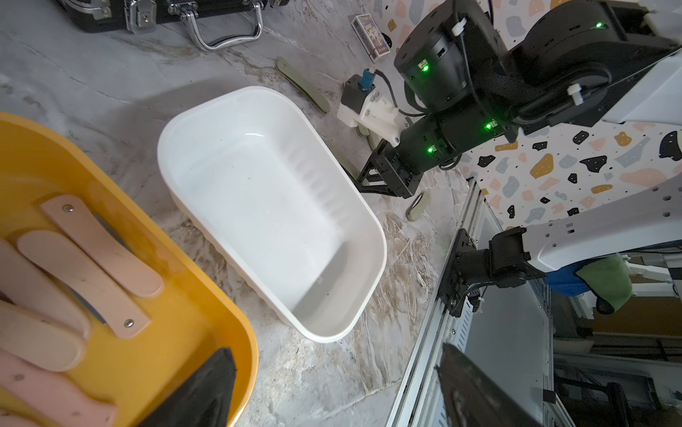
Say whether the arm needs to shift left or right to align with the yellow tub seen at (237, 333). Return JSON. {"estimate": "left"}
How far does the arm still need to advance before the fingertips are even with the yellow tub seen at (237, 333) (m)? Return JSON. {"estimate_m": 0.07}
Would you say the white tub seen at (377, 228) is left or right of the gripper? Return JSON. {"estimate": "right"}
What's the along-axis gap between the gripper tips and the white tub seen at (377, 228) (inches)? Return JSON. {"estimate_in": 8}
